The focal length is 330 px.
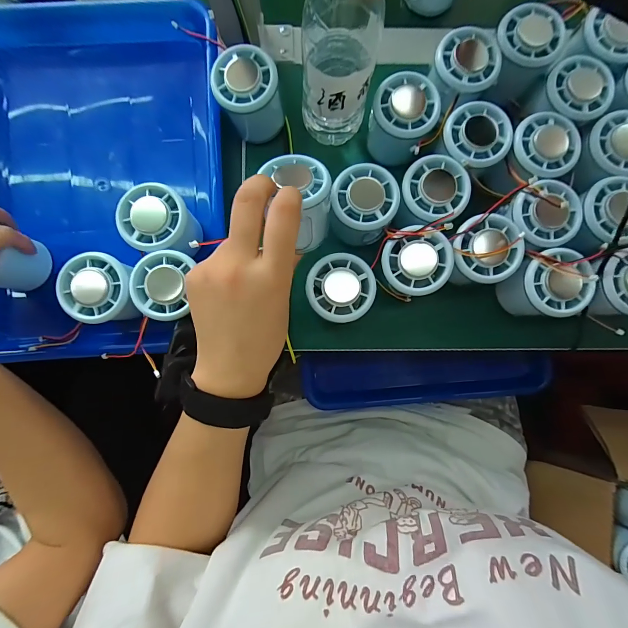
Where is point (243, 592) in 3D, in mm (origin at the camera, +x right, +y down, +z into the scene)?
(-48, 188, 222)

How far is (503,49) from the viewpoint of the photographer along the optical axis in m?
0.288

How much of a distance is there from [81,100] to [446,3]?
0.389 m

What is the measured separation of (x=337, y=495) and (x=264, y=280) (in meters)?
0.245

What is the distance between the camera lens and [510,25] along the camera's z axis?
0.292 metres

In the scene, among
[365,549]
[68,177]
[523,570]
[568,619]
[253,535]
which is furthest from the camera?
[68,177]

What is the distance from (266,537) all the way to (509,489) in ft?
0.954

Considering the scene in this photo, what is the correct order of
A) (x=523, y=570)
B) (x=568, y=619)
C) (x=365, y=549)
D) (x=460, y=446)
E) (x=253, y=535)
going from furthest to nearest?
(x=460, y=446) > (x=253, y=535) > (x=365, y=549) > (x=523, y=570) > (x=568, y=619)

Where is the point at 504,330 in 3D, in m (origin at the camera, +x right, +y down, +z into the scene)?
(0.199, 0.017, 0.345)

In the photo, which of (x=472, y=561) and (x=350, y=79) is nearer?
(x=472, y=561)

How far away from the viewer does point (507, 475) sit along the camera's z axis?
1.324 feet

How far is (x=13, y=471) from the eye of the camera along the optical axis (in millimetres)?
249

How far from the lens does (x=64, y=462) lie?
0.262m

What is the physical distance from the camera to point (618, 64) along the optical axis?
0.956 ft

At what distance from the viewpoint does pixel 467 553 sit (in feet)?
0.676

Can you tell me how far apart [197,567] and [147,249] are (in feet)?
0.823

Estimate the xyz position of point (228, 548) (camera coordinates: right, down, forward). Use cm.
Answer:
(-7.0, 19.1, 27.0)

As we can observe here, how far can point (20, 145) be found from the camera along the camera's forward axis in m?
0.328

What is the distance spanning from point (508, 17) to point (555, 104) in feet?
0.294

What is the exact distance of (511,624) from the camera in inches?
6.69

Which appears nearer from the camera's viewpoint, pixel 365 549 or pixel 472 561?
pixel 472 561

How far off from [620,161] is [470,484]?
0.349 m

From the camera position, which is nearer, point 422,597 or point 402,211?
point 422,597
